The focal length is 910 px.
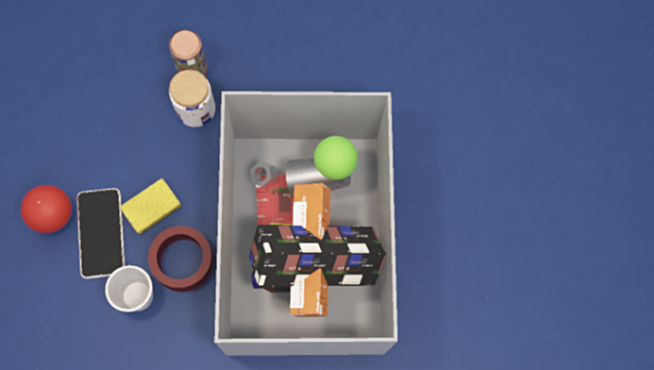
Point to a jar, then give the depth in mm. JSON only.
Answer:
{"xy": [192, 98], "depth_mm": 1507}

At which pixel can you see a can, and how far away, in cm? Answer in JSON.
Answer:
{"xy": [188, 52], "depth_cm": 150.2}

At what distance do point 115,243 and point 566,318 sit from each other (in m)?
0.775

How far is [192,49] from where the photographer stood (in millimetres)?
1504

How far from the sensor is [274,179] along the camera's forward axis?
1539 mm

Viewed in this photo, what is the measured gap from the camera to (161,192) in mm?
1551

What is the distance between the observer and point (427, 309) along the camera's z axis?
5.035 feet

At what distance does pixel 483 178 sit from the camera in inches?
62.93

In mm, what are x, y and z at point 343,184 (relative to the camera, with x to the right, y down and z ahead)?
(26, -1, 1489)

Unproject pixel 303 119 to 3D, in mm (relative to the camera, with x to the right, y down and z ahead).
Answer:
(-39, -109, 1506)

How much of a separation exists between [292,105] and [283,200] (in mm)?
192

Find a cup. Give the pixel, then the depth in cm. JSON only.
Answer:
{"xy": [129, 289], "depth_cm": 152.6}

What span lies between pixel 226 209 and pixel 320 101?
0.225m

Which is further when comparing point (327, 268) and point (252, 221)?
point (252, 221)

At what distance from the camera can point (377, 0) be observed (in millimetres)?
1685

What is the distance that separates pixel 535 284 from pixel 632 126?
0.350 m

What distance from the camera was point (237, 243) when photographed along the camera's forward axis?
5.094 ft

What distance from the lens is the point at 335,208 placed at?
61.96 inches
